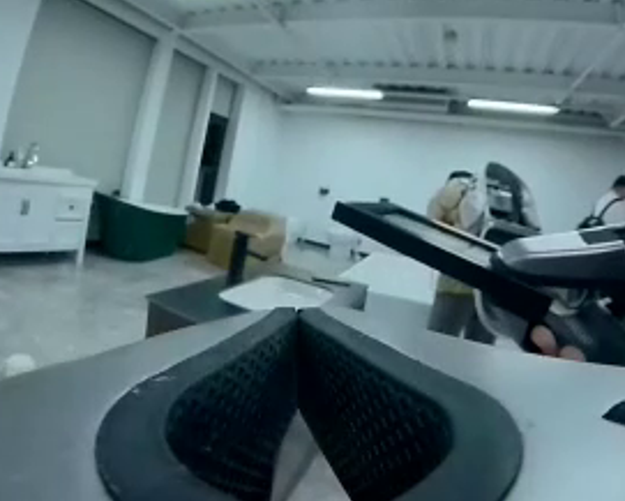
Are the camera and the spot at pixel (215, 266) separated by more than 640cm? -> no
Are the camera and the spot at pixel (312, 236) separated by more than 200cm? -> yes
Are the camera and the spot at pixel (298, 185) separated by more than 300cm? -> yes
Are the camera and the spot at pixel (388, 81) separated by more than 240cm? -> yes
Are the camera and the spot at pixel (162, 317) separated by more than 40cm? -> yes
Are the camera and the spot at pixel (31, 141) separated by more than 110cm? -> yes
